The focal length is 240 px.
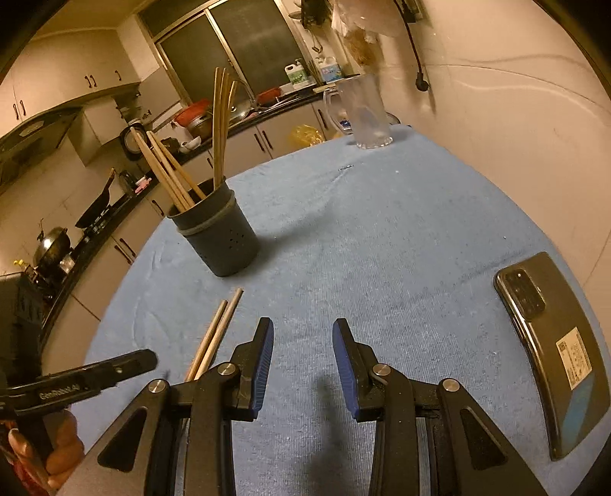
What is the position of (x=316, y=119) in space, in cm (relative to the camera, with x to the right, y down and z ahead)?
(8.7, -85.9, 121.0)

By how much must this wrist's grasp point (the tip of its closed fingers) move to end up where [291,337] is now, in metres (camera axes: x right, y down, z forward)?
(-0.009, 0.024, 0.056)

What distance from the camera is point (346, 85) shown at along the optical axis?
0.331 m

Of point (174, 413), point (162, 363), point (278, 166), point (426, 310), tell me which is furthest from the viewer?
point (278, 166)

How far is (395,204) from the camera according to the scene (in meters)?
0.256

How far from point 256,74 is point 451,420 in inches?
84.96

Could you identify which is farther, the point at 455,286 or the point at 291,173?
the point at 291,173

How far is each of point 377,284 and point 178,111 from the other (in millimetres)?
2200

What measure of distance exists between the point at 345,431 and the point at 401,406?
8.5 centimetres

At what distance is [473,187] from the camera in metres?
0.224

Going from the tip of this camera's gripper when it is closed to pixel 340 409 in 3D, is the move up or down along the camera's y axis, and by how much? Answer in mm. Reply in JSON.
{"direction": "down", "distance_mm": 58}

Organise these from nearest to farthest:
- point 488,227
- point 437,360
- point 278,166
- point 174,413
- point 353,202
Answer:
point 174,413 < point 437,360 < point 488,227 < point 353,202 < point 278,166

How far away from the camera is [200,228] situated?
0.225 m

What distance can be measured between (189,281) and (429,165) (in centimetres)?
39.0

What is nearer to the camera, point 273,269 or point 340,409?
point 340,409

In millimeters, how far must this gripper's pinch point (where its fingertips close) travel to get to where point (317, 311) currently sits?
67

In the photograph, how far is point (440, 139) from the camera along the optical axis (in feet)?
1.725

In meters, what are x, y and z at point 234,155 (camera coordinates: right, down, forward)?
(-0.436, -0.706, 1.369)

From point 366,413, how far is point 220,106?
10.50 inches

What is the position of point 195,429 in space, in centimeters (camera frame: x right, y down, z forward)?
(-3.0, 4.6, 4.9)

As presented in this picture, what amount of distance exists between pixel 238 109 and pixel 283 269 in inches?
76.62

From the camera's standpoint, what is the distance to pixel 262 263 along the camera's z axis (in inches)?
10.62

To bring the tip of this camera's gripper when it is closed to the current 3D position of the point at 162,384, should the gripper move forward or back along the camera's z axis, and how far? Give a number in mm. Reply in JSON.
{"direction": "back", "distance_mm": 65}

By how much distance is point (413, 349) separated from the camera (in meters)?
0.140

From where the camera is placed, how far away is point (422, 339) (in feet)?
0.466

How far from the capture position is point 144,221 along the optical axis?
1130mm

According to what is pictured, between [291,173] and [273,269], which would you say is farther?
[291,173]
